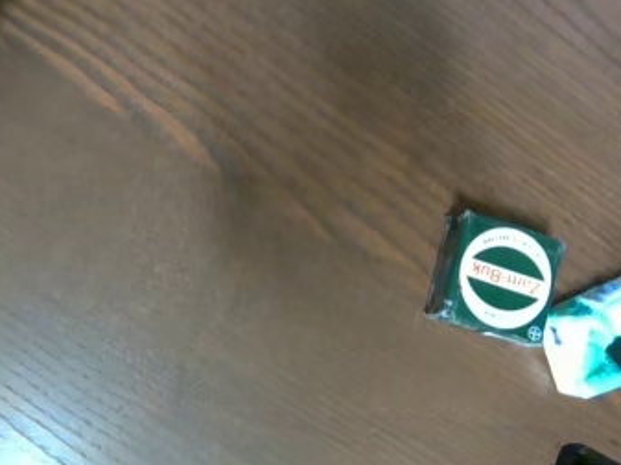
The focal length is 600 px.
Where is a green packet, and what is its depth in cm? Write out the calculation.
Pixel: (500, 259)
Endpoints: (437, 262), (551, 292)
Size in pixels = sqrt((551 - 437)^2 + (292 - 262)^2) = 118 px
Actual size: about 6.4 cm
Distance from the camera = focal length * actual size / size in pixels = 600 * 6.4 / 118 = 32.5 cm
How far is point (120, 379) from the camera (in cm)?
32.4
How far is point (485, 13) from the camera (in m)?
0.374
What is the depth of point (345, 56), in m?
0.358
